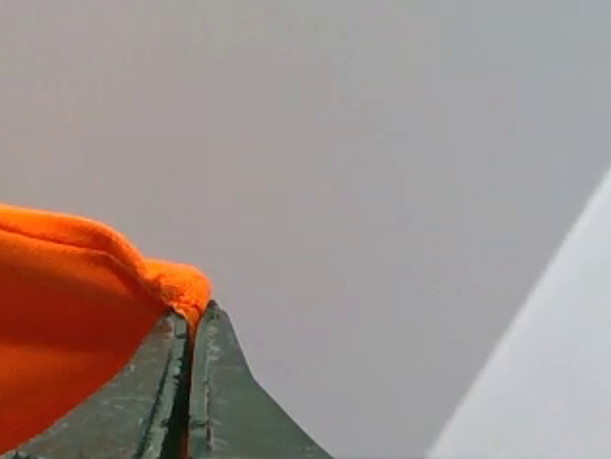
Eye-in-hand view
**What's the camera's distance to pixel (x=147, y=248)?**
80.0 centimeters

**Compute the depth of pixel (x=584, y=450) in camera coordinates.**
62.5 centimeters

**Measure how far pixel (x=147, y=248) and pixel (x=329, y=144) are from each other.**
22.0 centimeters

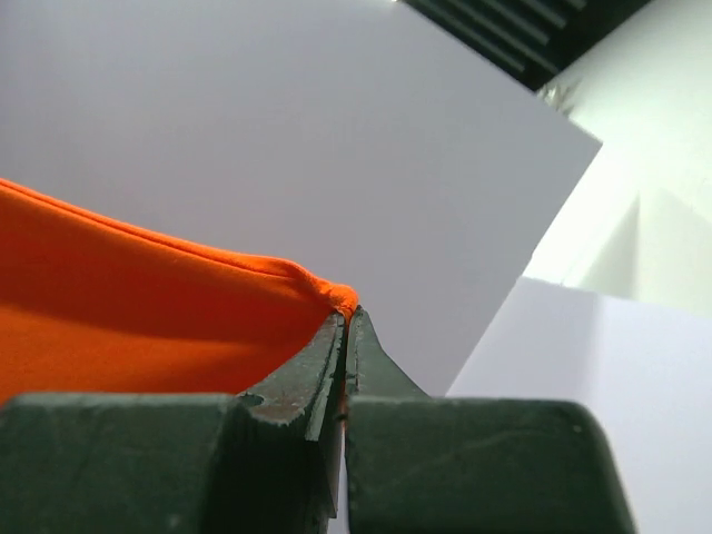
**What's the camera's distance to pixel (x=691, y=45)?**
109.4 centimeters

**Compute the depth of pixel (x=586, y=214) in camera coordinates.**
100.1 centimeters

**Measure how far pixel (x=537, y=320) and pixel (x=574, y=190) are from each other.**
27.8 centimeters

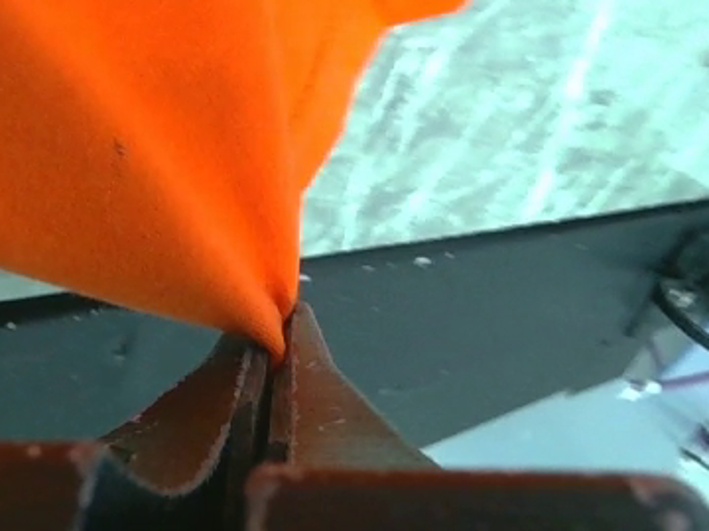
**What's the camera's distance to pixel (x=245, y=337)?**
12.0 centimeters

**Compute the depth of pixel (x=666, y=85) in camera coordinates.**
29.7 centimeters

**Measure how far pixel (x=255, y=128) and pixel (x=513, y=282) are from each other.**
17.8 centimeters

